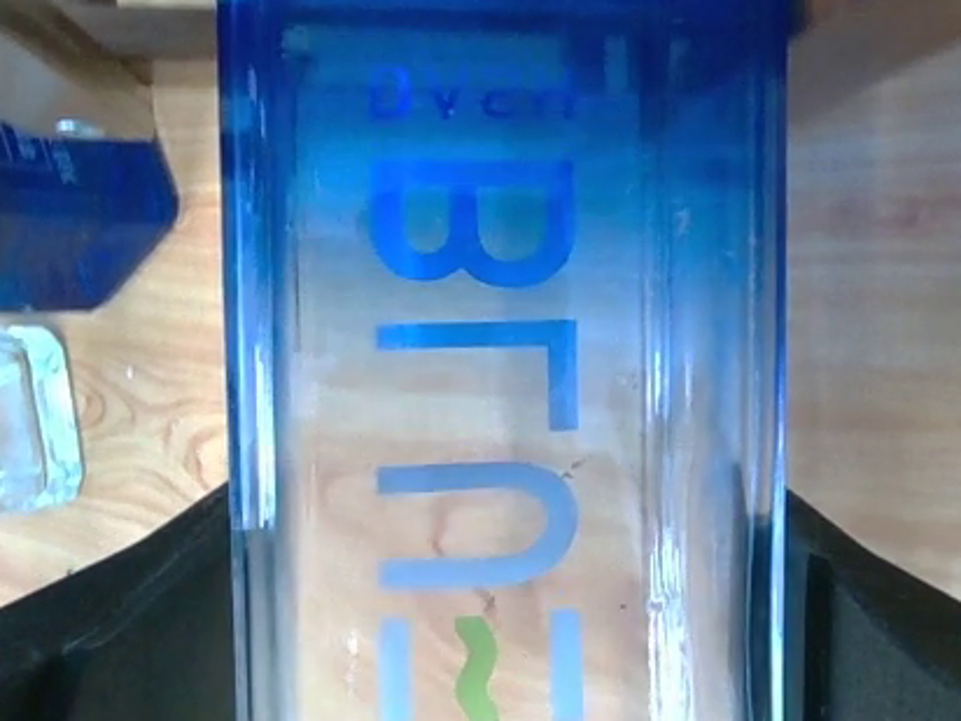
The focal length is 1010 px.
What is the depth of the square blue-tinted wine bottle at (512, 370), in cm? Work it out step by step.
Real size ≈ 5.7 cm
Endpoints: (231, 371), (779, 370)
Apparent size = √((779 - 231)² + (371 - 370)²) = 548 px
Depth = focal length · real size / apparent size = 1010 · 5.7 / 548 = 10.5 cm
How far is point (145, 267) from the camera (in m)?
0.31
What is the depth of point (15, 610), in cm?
9.3
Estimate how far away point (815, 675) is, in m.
0.10
